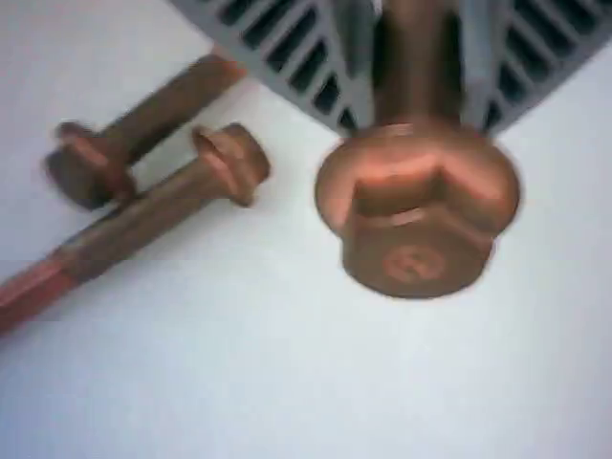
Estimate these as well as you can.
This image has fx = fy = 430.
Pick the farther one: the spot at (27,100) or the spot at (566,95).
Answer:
The spot at (27,100).
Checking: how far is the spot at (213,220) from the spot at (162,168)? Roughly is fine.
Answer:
Approximately 39 mm.
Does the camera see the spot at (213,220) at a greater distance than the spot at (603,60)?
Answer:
Yes.
